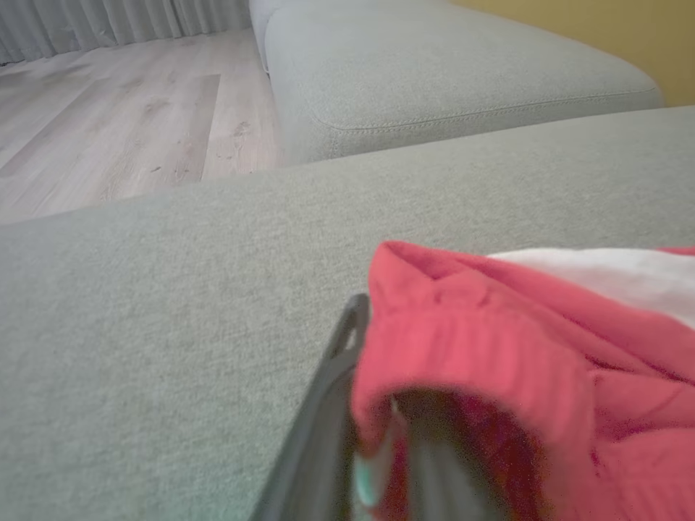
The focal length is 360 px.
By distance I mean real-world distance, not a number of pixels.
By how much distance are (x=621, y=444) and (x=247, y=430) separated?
10.7cm

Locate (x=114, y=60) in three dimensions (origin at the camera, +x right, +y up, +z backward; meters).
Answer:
(-1.566, 1.351, -2.507)

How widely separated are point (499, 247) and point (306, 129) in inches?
15.18

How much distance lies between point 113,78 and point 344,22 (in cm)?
194.2

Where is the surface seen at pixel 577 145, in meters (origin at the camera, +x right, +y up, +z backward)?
(0.169, 0.085, -0.249)

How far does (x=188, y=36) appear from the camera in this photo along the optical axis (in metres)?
2.983

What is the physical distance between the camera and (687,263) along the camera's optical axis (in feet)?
0.338

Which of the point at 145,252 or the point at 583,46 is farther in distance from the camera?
the point at 583,46

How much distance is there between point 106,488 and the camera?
0.348 ft

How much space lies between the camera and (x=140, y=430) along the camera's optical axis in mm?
119

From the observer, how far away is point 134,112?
1602 millimetres

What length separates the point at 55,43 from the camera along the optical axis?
2.851 metres

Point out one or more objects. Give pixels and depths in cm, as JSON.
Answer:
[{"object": "pale wood floor", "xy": [95, 131], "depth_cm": 147.5}]

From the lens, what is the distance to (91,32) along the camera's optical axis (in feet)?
9.384

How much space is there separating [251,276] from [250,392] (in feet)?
0.201

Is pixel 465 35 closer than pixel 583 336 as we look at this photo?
No

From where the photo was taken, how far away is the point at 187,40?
2.833 meters
